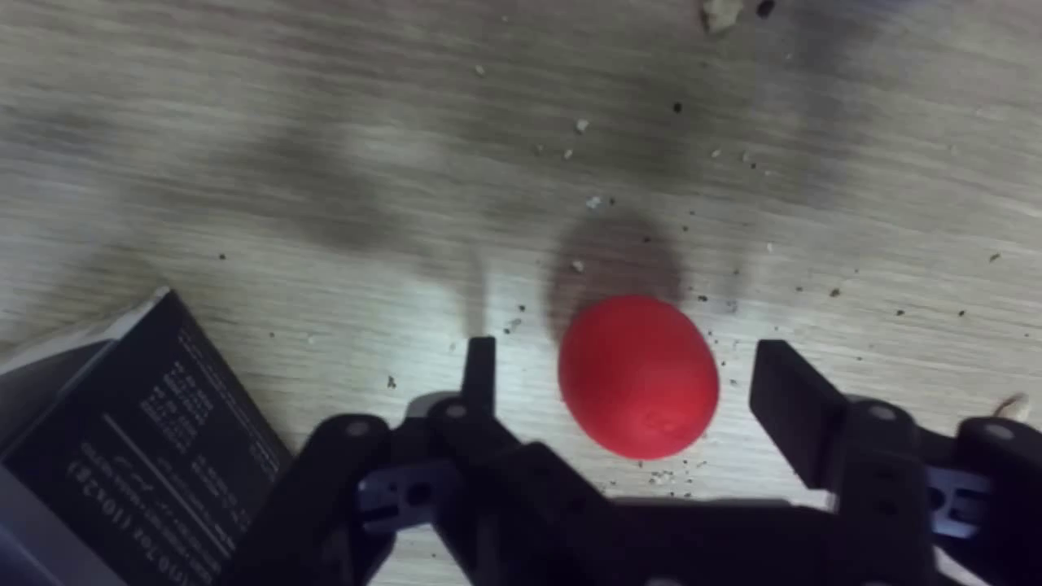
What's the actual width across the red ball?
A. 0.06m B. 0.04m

B

